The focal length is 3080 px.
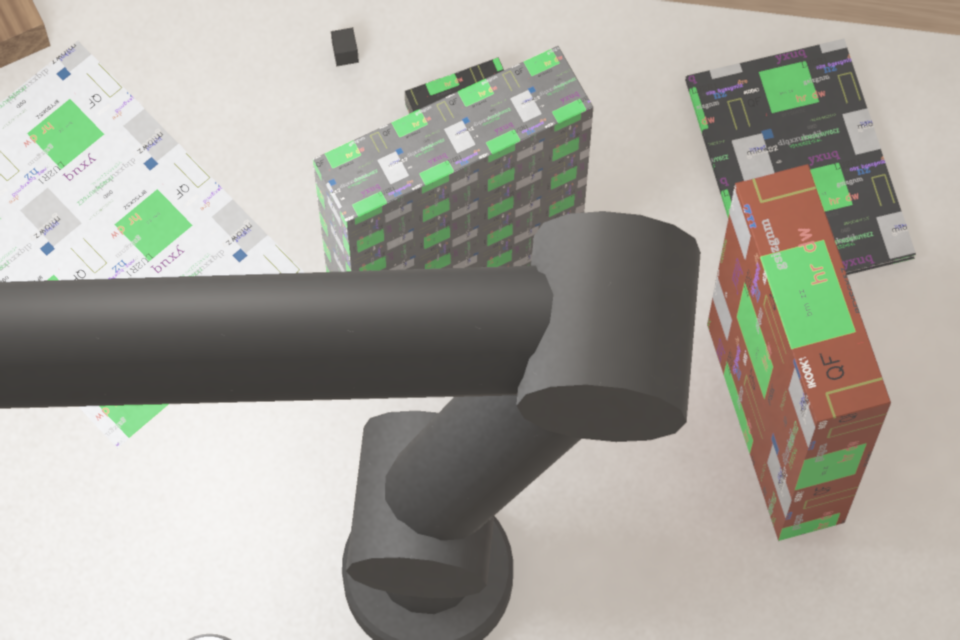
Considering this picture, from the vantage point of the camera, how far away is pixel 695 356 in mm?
2486

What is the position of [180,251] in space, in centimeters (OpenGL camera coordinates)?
(-24.5, 5.6, -251.7)

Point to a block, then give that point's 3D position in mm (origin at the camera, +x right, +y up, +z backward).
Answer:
[344,46], at (-113, 227, -2556)

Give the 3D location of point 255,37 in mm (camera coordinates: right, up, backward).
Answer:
(-189, 237, -2586)

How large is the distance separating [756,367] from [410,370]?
550 millimetres

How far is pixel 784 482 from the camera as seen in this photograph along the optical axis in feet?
7.670

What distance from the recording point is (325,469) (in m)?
2.452

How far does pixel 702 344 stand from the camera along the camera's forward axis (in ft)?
8.168

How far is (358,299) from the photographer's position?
1841 mm

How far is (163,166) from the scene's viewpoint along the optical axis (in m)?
2.544

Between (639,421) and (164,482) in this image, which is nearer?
(639,421)

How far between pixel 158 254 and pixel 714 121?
47.1cm

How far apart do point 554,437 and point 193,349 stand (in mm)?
247

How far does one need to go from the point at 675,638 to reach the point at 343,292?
2.166ft

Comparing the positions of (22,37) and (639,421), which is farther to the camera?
(22,37)

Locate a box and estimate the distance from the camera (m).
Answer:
(795, 353), 2.176 m

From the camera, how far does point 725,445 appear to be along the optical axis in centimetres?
245.9

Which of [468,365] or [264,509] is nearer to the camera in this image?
[468,365]

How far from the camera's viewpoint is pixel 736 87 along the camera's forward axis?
2.560 metres
